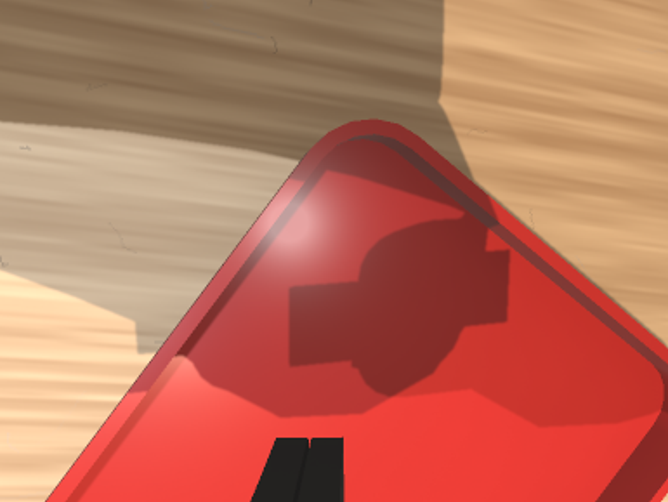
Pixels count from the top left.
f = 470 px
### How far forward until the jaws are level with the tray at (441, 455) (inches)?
Around 1.9 in to go.

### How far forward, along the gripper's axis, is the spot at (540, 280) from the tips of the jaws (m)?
0.058 m ahead.

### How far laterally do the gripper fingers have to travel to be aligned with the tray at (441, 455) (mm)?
From here, 34 mm right.

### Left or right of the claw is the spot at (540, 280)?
Right, no doubt.

